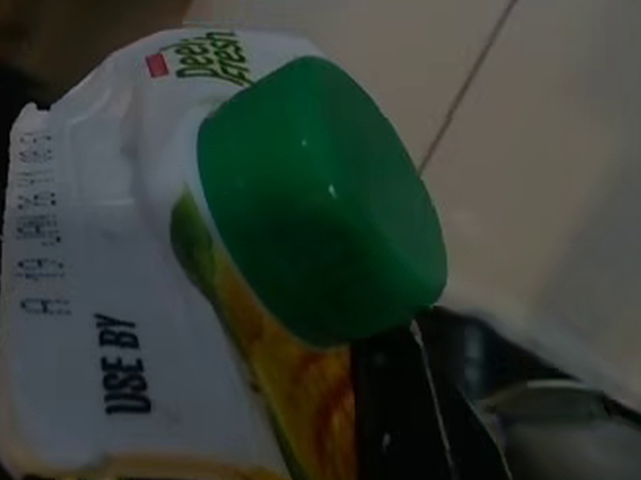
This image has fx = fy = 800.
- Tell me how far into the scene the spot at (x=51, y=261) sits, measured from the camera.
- 66 millimeters
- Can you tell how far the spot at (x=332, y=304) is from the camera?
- 70 millimeters
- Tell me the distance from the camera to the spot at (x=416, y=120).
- 655 millimeters
